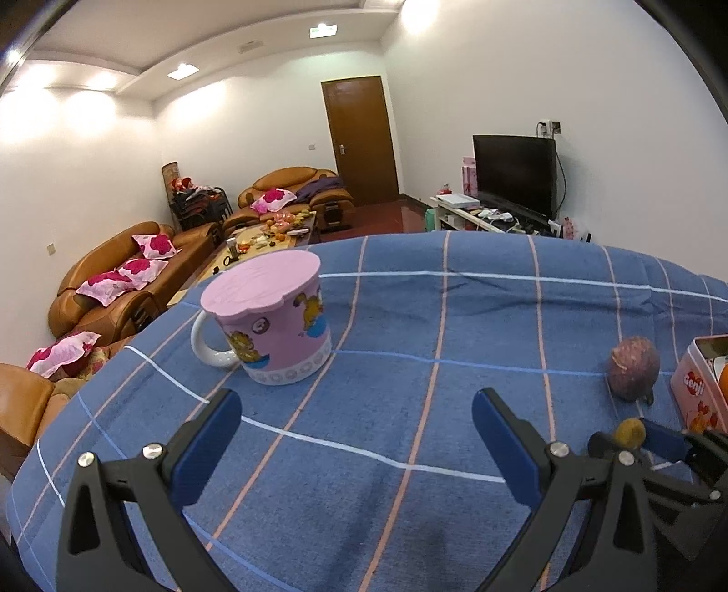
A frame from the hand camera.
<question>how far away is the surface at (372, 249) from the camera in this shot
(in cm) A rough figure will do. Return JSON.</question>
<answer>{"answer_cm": 29}</answer>
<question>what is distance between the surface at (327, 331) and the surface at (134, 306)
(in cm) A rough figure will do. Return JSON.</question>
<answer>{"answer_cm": 190}</answer>
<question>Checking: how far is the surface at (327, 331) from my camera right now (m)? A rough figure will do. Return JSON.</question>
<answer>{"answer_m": 0.24}</answer>
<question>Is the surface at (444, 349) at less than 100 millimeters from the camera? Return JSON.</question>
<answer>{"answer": false}</answer>
